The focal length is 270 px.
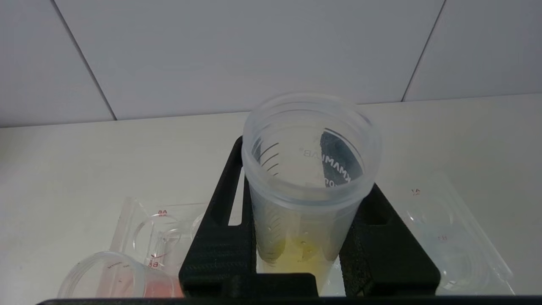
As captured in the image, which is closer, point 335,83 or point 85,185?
point 85,185

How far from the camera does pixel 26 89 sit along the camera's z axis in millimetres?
319

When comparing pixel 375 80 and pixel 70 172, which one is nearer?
pixel 70 172

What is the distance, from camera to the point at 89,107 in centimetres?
34.8

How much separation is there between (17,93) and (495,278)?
0.533 metres

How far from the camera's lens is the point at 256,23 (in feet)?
0.953

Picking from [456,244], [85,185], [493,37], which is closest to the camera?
[456,244]

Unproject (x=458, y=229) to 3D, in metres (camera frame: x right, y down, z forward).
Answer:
(0.185, 0.077, 0.264)

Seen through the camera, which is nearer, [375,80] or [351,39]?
[351,39]

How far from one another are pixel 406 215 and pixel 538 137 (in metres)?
0.237

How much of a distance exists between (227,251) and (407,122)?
363 mm

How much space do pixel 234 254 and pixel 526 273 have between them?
0.298 metres

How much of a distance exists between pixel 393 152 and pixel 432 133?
71 mm

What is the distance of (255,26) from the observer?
0.960 ft

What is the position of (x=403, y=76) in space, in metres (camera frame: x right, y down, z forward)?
(0.181, -0.098, 0.364)

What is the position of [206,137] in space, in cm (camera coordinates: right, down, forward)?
(-7.9, -1.7, 34.9)

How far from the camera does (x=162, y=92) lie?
34.2cm

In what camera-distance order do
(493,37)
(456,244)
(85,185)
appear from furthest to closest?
1. (493,37)
2. (85,185)
3. (456,244)

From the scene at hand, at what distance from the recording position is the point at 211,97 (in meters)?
0.354

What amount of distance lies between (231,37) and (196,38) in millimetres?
39

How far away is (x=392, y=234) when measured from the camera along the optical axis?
7.4 cm

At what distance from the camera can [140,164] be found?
320 mm

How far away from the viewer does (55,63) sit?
0.300 meters
